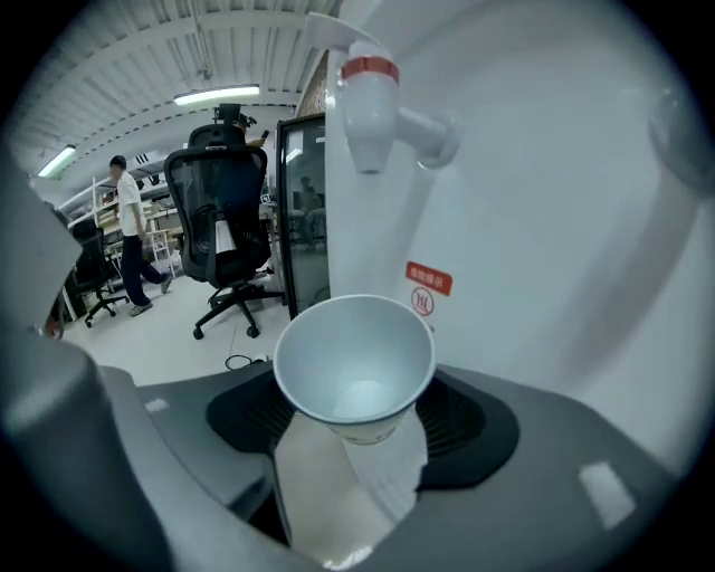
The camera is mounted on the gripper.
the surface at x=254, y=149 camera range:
62.1 centimeters.
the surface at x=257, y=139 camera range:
102.7 centimeters.
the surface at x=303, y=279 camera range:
75.8 centimeters.
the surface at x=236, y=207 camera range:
71.3 centimeters.
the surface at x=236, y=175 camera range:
63.3 centimeters.
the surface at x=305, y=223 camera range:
66.0 centimeters.
